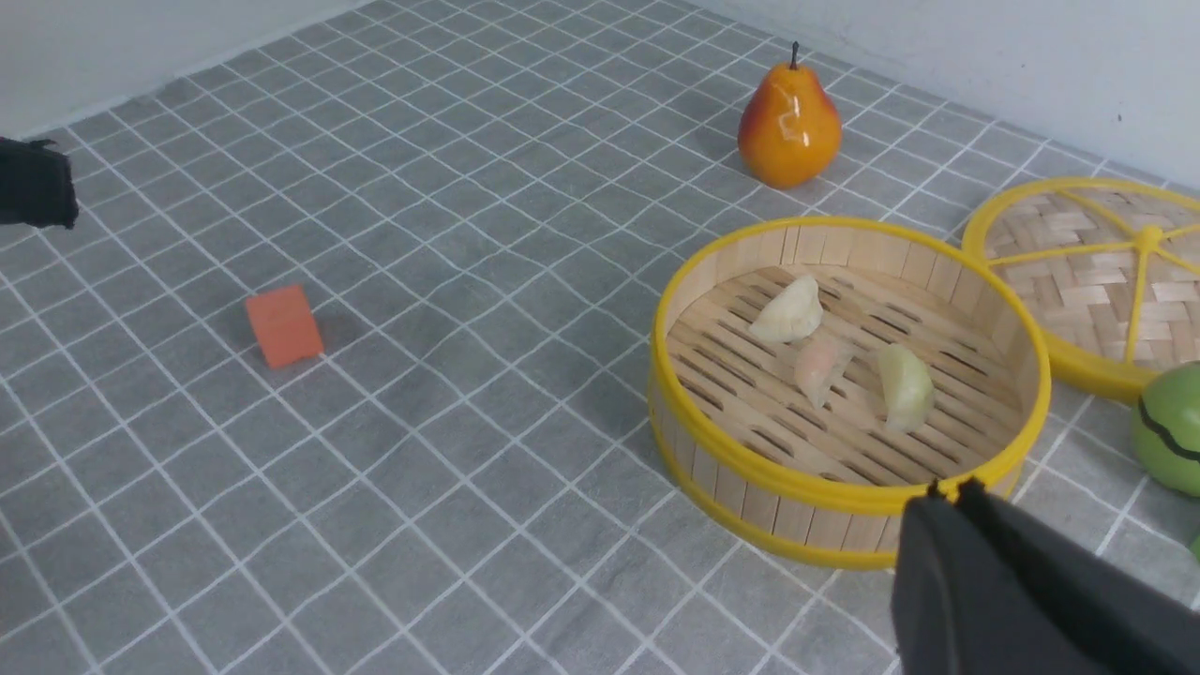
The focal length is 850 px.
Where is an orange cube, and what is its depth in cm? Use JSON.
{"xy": [281, 315], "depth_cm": 54.8}
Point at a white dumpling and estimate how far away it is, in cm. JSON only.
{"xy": [789, 317], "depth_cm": 54.0}
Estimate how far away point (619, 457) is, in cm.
51.3
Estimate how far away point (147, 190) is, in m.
0.721
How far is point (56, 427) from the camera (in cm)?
54.4
